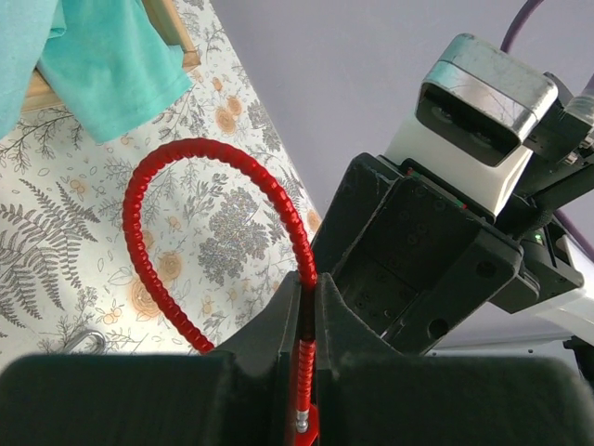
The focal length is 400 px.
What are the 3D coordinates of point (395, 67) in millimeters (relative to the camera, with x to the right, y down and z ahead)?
(156, -245, 623)

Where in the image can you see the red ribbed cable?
(133, 217)

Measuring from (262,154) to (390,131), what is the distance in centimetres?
22.5

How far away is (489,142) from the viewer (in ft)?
0.496

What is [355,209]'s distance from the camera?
179 mm

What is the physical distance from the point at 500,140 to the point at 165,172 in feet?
1.270

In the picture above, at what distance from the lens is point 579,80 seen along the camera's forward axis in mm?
543

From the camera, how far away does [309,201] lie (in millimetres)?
726

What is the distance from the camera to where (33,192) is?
1.105 feet

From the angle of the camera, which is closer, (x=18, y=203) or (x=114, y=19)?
(x=18, y=203)

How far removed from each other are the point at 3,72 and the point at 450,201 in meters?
0.156

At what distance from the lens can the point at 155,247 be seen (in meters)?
0.423

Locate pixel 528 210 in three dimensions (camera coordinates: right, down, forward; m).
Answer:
(0.145, -0.008, 0.242)

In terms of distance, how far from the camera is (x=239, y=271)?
523 millimetres

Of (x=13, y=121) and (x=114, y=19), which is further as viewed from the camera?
(x=114, y=19)

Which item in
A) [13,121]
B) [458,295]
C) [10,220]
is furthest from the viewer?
[10,220]

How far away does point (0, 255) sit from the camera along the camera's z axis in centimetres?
30.6

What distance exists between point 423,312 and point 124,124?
0.301m
